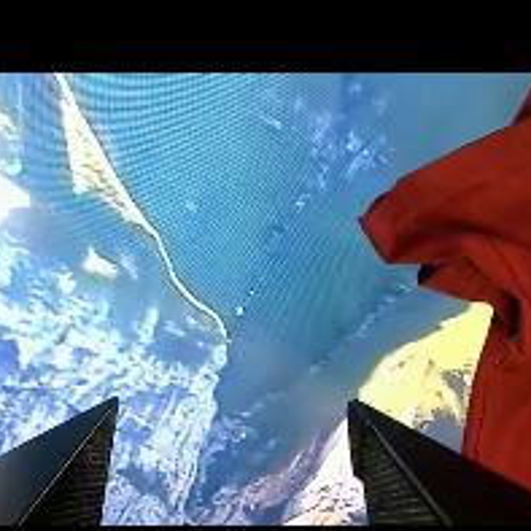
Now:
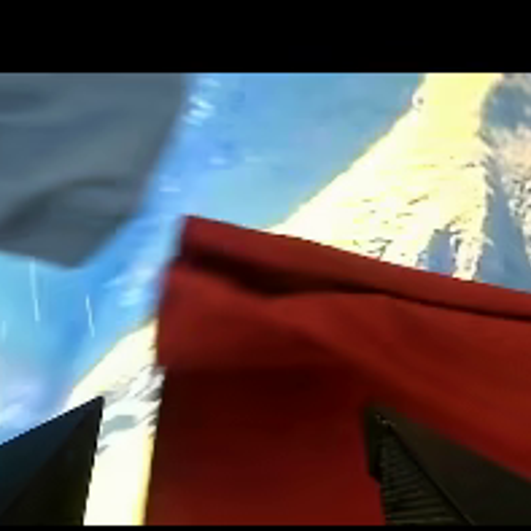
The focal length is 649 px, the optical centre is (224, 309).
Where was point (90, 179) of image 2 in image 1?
out of view
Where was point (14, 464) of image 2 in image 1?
on the gripper
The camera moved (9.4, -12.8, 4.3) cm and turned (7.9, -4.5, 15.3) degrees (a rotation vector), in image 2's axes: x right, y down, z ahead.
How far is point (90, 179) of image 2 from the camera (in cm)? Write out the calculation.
Same point in image 1: out of view, so can't triangulate
Depth by eye ≈ 23.5 cm
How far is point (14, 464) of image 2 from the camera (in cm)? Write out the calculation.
Same point in image 1: it moves with the camera, so can't triangulate
Depth by eye ≈ 8.6 cm
